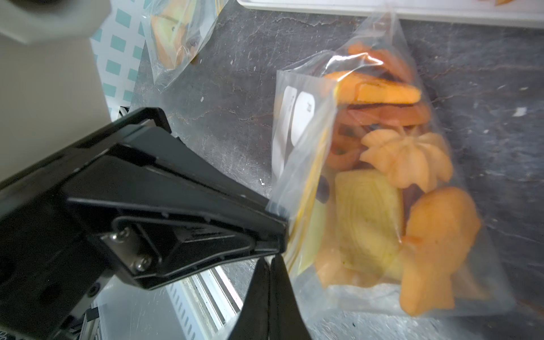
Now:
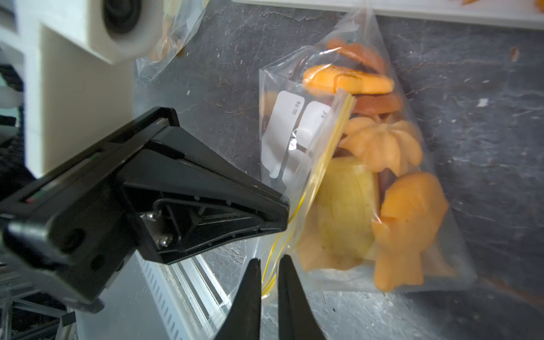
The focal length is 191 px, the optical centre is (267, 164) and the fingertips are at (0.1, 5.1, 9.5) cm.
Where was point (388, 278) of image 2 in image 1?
[416, 302]
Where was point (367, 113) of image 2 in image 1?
[390, 125]
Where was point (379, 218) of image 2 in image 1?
[403, 237]
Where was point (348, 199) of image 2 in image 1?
[370, 215]
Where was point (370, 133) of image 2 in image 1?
[394, 146]
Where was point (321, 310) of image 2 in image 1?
[340, 324]
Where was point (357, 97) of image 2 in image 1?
[380, 107]
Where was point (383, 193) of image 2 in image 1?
[408, 210]
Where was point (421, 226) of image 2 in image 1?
[452, 247]
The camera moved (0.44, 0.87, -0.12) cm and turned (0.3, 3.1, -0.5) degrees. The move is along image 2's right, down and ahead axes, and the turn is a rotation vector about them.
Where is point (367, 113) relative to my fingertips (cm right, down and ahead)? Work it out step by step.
In image 1: (390, 125)
Lens distortion: small
Without the rotation = (390, 125) rotated by (-0.3, -3.1, 0.5) degrees = (376, 128)
Parallax in y = 128 − 113 = 15 px
Pixels from centre = 128 − 164 = -36 px
Depth = (focal length × move down − pixels from centre × move ahead) / parallax = (191 × 0.87 − (-36) × (-0.12)) / 15 = (166.17 − 4.32) / 15 = 161.85 / 15 = 10.8 cm
Right of the camera ≈ 5.7 cm
Down from the camera ≈ -2.7 cm
Offset = (right, down, depth) − fingertips = (5.7, -2.7, 10.8) − (0.1, 5.1, 9.5) = (5.6, -7.8, 1.3) cm
Would closing now pinch that exact spot? no
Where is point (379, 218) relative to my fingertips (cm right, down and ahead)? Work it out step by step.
In image 1: (403, 237)
Lens distortion: small
Without the rotation = (403, 237) rotated by (-0.3, -3.1, 0.5) degrees = (388, 237)
Parallax in y = 237 − 218 = 19 px
Pixels from centre = 237 − 164 = 73 px
Depth = (focal length × move down − pixels from centre × move ahead) / parallax = (191 × 0.87 − 73 × (-0.12)) / 19 = (166.17 − (-8.76)) / 19 = 174.93 / 19 = 9.2 cm
Right of the camera ≈ 5.5 cm
Down from the camera ≈ 2.4 cm
Offset = (right, down, depth) − fingertips = (5.5, 2.4, 9.2) − (0.1, 5.1, 9.5) = (5.4, -2.7, -0.3) cm
Would closing now pinch that exact spot? no
